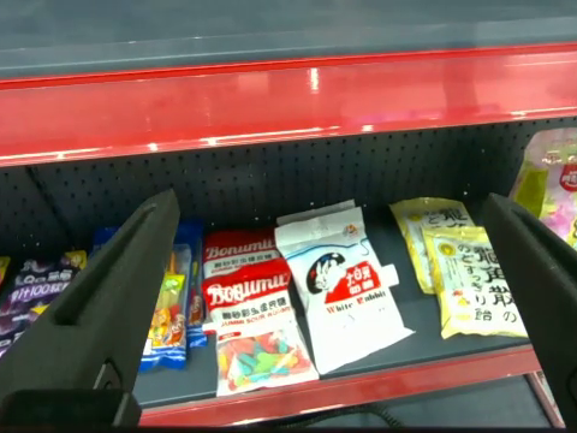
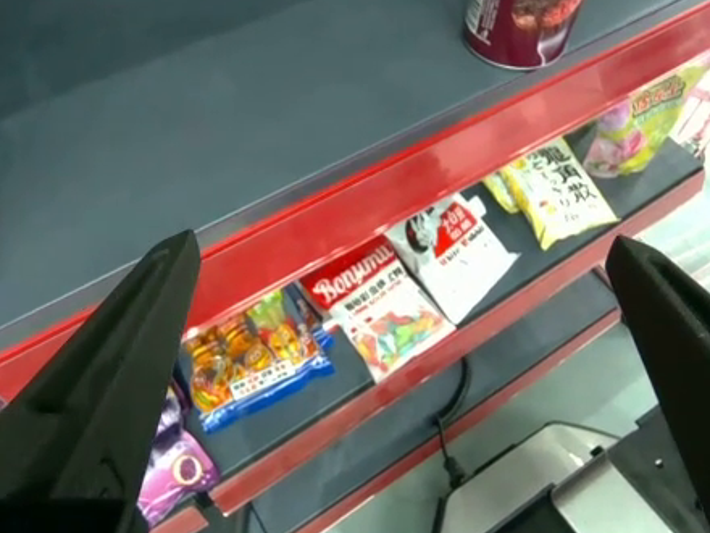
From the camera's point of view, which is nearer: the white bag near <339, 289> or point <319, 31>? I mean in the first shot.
point <319, 31>

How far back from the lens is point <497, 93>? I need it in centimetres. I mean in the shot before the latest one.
approx. 20.4 cm

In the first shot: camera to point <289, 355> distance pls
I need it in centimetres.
approx. 51.1 cm

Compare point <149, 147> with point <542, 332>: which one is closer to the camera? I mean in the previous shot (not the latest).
point <542, 332>

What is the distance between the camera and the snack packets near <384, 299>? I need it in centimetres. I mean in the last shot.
approx. 67.6 cm

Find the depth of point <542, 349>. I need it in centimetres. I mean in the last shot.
approx. 111.9 cm

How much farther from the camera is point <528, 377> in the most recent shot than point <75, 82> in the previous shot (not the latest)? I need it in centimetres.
92.7 cm

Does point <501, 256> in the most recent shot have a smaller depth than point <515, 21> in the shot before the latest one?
nope

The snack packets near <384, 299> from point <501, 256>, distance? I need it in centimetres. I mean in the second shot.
approx. 18.3 cm

